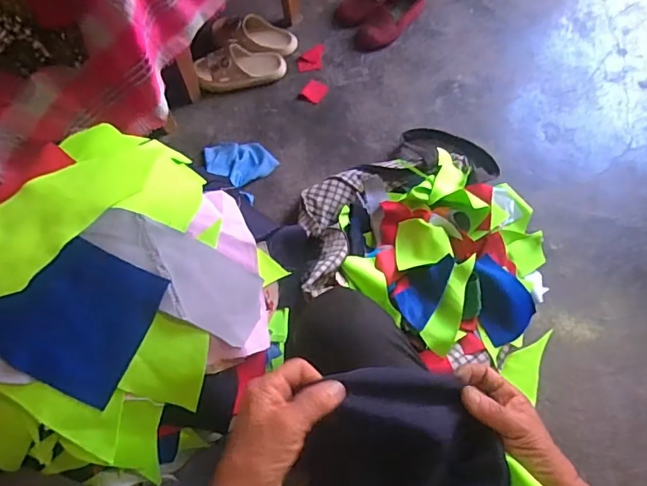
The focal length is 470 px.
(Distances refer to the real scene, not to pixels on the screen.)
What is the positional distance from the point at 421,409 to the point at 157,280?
0.255m

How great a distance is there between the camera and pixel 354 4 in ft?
3.954

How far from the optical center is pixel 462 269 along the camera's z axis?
0.813 m

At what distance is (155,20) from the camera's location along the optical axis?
77.0 cm

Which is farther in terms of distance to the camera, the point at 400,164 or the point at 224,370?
the point at 400,164

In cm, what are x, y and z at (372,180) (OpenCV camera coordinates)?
(10.0, -12.8, 96.2)

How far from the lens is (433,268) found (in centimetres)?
81.6

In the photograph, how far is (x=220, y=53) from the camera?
1080 millimetres

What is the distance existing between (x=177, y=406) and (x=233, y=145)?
28.47 inches

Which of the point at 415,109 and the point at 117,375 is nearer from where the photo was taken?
the point at 117,375

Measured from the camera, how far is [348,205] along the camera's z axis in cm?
94.7

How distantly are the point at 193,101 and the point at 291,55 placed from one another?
0.912ft

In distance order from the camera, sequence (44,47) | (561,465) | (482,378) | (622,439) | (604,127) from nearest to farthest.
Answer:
(561,465) < (482,378) < (44,47) < (622,439) < (604,127)

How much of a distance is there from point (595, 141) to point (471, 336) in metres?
0.586

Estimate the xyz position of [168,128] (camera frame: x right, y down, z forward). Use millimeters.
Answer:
(-339, -251, 1028)

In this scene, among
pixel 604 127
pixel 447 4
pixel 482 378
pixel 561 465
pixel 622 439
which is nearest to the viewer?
pixel 561 465

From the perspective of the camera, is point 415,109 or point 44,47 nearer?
point 44,47

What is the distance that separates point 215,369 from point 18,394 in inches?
6.31

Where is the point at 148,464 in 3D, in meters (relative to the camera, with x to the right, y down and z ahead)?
(-0.162, 0.206, 0.438)

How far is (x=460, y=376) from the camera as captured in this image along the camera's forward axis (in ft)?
1.382

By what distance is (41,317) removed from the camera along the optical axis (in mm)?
405

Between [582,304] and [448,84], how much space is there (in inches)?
23.14

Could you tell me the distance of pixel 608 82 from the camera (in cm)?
114.5
